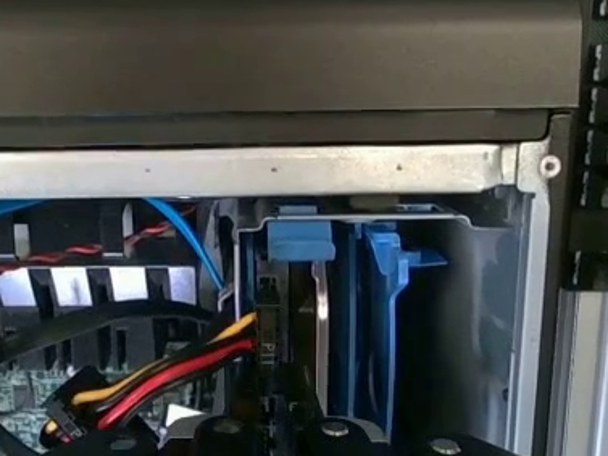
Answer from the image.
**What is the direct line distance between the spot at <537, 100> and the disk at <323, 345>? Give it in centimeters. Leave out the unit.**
8.1

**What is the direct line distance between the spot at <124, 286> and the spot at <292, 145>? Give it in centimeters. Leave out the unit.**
10.4

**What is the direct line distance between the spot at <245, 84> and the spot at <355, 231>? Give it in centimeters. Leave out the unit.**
6.9

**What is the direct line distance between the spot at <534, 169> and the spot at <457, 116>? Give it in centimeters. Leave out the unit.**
2.2

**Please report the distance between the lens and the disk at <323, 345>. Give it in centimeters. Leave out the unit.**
17.4

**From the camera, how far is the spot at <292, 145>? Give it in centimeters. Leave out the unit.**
14.4

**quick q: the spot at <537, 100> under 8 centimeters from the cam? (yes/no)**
No.

